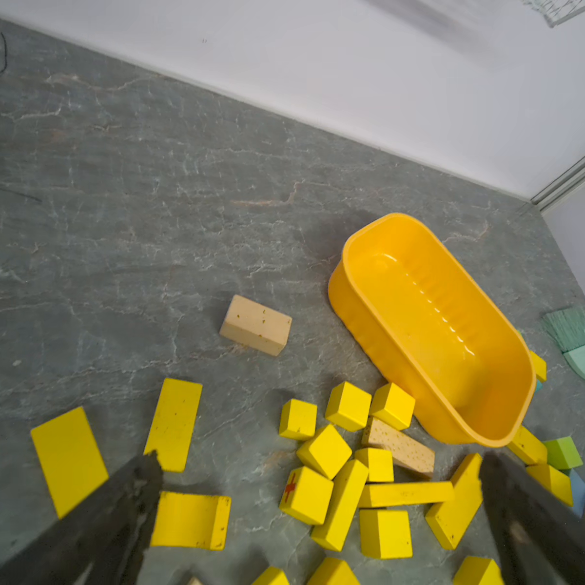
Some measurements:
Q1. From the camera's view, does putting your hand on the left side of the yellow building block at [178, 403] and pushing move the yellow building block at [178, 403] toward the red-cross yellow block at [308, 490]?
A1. Yes

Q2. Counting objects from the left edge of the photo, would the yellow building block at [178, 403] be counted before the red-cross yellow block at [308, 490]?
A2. Yes

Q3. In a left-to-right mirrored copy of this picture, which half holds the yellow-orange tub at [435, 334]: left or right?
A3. Left

